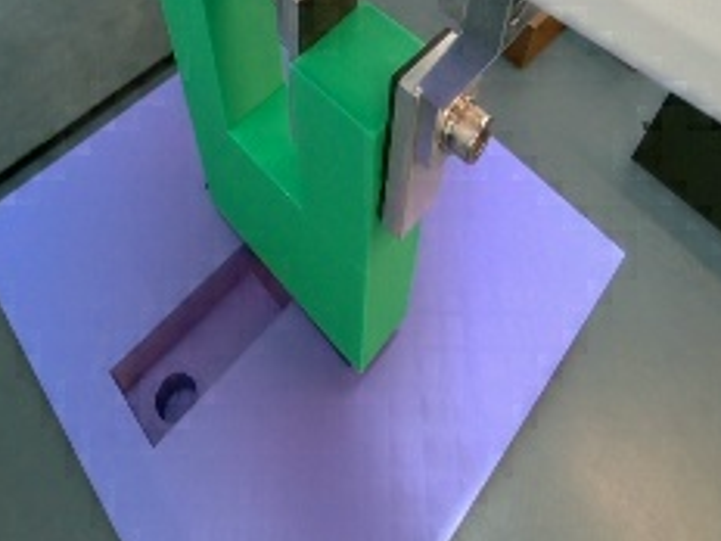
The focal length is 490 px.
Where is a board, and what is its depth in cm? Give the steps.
Position in the image: (486, 421)
Endpoints: (10, 194), (483, 487)
Size in pixels = sqrt((483 - 10)^2 + (487 - 194)^2) = 556 px
Real size ≈ 24.3 cm
Depth = focal length * real size / size in pixels = 490 * 24.3 / 556 = 21.4 cm
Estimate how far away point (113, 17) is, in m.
0.336
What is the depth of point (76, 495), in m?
0.234
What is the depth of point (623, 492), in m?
0.241
